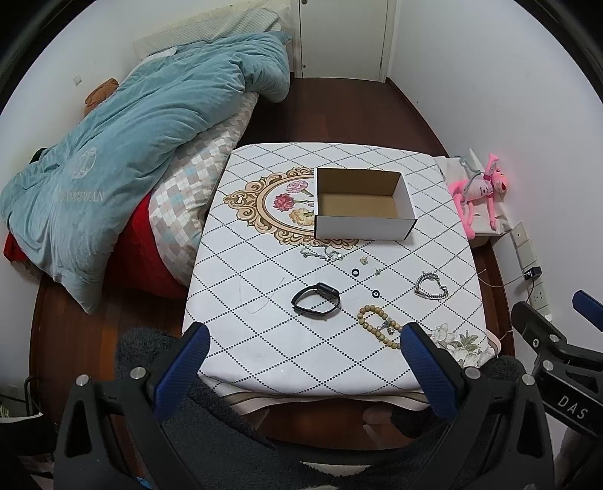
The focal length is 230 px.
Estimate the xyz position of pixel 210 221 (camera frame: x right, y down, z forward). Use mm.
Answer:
(-195, -72, 452)

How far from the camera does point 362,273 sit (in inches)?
15.50

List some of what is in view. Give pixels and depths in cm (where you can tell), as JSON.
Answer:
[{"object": "wooden bead bracelet", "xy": [379, 325]}, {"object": "empty white cardboard box", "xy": [361, 203], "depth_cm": 46.2}, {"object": "thin silver chain", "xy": [323, 252]}, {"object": "pink plush toy", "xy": [481, 188], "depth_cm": 71.9}, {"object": "patterned table", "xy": [264, 339], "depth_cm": 34.5}, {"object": "black watch", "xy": [316, 300], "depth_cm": 37.4}]

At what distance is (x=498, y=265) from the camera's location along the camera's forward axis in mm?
764

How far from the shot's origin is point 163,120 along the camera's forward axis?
401mm

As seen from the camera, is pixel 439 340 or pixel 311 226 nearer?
pixel 439 340

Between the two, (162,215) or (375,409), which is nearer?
(162,215)

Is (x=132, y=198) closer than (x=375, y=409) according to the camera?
Yes

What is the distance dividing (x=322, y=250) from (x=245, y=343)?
8.24 inches

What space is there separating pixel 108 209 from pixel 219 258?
0.283 m

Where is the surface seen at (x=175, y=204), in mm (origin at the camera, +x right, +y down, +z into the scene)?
(-281, -114, 443)

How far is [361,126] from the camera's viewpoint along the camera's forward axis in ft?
4.424

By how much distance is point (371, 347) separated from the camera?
0.335 m

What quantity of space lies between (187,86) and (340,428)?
1.154 meters

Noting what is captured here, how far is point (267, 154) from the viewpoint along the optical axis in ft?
1.794

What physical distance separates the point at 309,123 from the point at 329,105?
0.341m

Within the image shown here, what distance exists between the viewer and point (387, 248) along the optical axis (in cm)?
41.5

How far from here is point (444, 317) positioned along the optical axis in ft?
1.144
